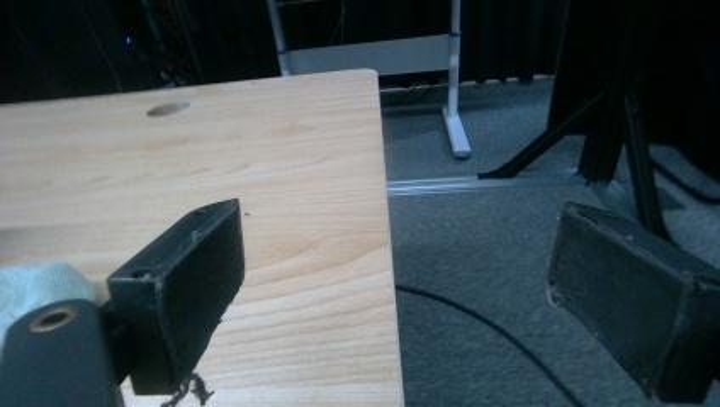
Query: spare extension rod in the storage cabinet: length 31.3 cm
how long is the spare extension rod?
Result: 31.3 cm
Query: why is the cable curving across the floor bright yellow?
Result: It isn't yellow, that cable is black.
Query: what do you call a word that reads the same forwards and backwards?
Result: It's called a palindrome.
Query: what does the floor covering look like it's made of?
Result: It looks like carpet.
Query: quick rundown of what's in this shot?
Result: Two dark gripper jaws are over the edge of a light wood-grain tabletop, with grey carpet, a black cable, metal stand legs and dark curtains beyond.
Query: Is the grey floor at x=511, y=255 in front of the surface at x=90, y=22, as seen from the camera? (Y/N)
Result: Y.
